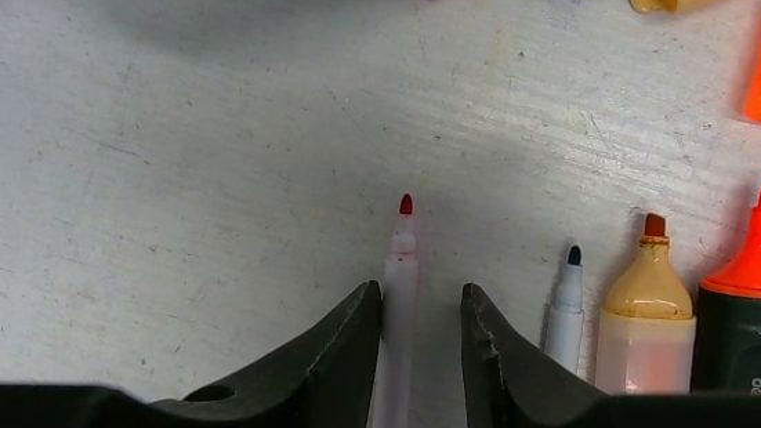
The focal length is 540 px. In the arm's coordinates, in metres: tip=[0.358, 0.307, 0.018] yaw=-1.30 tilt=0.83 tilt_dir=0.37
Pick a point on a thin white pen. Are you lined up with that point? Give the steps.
Thin white pen: pixel (401, 268)
Going straight down, the gripper lands at: (419, 298)
Offset right in the picture: about -0.005 m
Offset up in the picture: about 0.009 m
Picture right, in the arm's axes = (cos(yaw), sin(yaw)) = (cos(-1.30), sin(-1.30)) = (0.267, -0.964)
Picture up, in the arm's axes = (-sin(yaw), cos(yaw)) = (0.964, 0.267)
Move = offset right * picture right + offset up * picture up = -0.005 * (0.267, -0.964) + 0.009 * (0.964, 0.267) = (0.007, 0.007) m
Target = tip + move = (0.358, 0.307) + (0.007, 0.007) = (0.365, 0.314) m
Length of the move = sqrt(0.007^2 + 0.007^2) = 0.010 m
Lined up (within 0.02 m)? 0.010 < 0.02, so yes
